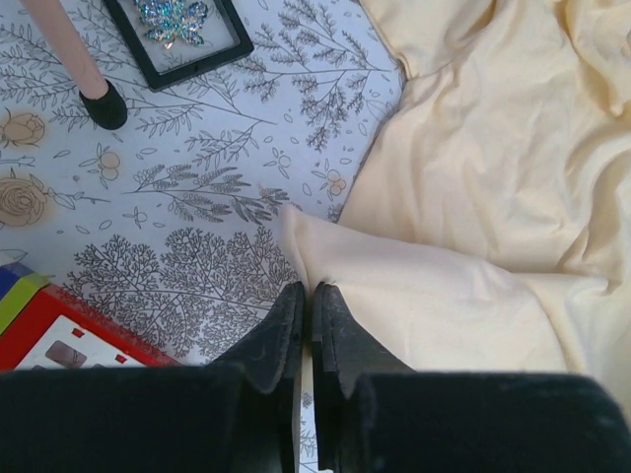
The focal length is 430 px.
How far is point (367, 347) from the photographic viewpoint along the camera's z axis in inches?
3.41

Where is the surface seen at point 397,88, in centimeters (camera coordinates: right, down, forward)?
(6.2, -11.2, 31.9)

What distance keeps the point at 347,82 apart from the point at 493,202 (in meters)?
0.158

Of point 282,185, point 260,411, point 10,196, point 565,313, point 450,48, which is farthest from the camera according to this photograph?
point 565,313

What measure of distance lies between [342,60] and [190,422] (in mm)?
305

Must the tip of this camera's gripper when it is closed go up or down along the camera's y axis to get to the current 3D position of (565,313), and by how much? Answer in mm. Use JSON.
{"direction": "down", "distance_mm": 48}

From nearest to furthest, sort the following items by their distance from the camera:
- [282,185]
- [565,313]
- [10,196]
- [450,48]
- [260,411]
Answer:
1. [260,411]
2. [10,196]
3. [282,185]
4. [450,48]
5. [565,313]

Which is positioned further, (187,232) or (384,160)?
(384,160)

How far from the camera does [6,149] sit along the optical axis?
8.95 inches

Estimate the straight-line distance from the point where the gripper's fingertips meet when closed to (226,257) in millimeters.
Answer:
134

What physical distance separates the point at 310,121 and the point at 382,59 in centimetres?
7.7

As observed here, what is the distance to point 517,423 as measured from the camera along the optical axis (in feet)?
0.099

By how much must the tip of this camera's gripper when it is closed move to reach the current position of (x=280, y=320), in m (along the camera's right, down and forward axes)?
(-0.008, 0.000, -0.046)

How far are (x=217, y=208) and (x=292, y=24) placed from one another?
0.136 m

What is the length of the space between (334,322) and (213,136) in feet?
0.650

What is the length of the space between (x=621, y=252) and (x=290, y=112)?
33.5 cm

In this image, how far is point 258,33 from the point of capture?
27.9 centimetres

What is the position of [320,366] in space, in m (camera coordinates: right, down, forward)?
(0.001, 0.024, 0.078)

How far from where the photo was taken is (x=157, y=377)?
33 mm

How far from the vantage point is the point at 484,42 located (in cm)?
34.1

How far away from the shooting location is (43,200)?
233 millimetres

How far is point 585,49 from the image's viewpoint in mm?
365

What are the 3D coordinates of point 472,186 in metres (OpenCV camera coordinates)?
(0.128, -0.041, 0.344)

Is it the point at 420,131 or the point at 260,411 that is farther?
the point at 420,131

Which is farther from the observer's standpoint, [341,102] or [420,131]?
[420,131]

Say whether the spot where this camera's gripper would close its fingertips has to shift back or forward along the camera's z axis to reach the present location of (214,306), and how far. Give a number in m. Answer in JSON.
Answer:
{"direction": "forward", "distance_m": 0.118}

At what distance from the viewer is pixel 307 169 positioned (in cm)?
29.1
